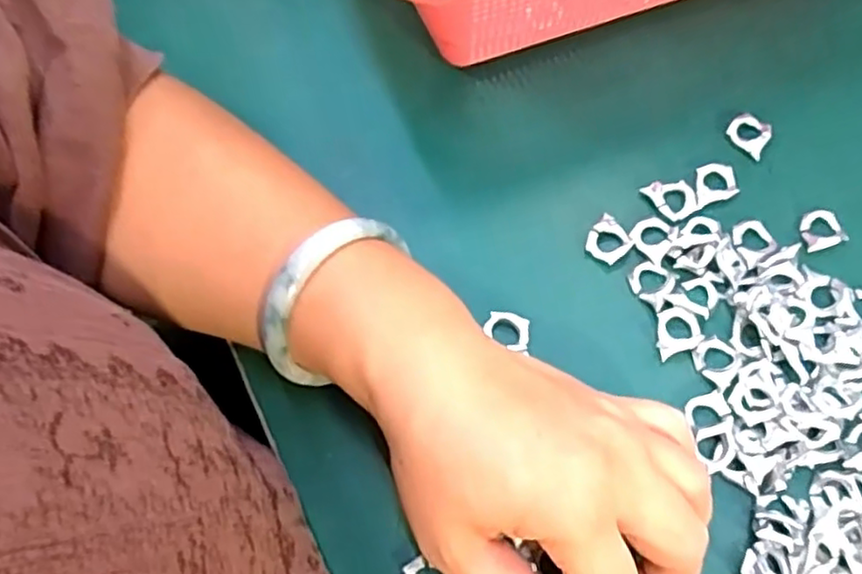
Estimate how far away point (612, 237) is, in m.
0.310
